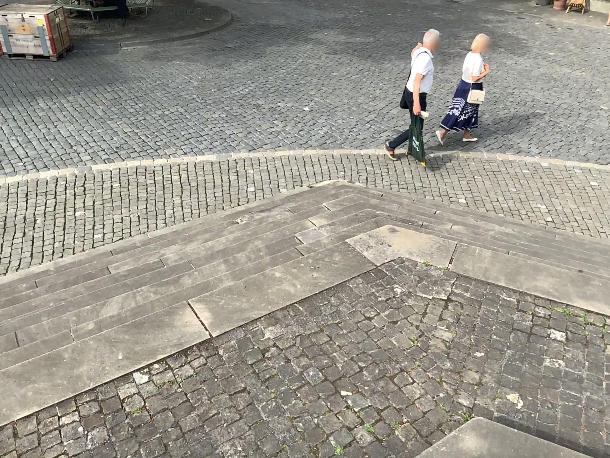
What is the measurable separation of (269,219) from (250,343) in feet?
7.68

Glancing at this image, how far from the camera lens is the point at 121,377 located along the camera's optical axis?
2533mm

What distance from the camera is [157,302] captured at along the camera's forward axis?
10.7ft

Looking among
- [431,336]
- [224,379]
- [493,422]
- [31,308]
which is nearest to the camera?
[493,422]

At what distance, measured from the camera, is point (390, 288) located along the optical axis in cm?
315

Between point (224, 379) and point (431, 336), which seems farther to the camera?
point (431, 336)

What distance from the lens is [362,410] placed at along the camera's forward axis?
2.40 metres

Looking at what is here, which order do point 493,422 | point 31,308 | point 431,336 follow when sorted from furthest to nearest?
point 31,308 → point 431,336 → point 493,422

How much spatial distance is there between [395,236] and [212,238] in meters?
1.83

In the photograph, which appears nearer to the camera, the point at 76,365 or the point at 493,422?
the point at 493,422

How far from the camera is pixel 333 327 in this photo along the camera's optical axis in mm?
2861

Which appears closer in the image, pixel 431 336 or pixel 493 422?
pixel 493 422

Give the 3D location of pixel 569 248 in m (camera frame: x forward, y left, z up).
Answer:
(4.14, -2.18, -0.15)

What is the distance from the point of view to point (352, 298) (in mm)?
3078

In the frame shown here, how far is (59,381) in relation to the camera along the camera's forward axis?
2502 millimetres

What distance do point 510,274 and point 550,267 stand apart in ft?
1.23

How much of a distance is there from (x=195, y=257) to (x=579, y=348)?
109 inches

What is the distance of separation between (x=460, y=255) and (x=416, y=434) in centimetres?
147

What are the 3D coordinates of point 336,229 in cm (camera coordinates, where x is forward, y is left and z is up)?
(416, -29, 0)

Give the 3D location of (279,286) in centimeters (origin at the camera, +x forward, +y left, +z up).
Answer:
(315, 13, -35)

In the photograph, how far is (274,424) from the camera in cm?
232

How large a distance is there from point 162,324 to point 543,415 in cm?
200

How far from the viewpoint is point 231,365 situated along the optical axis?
2629mm
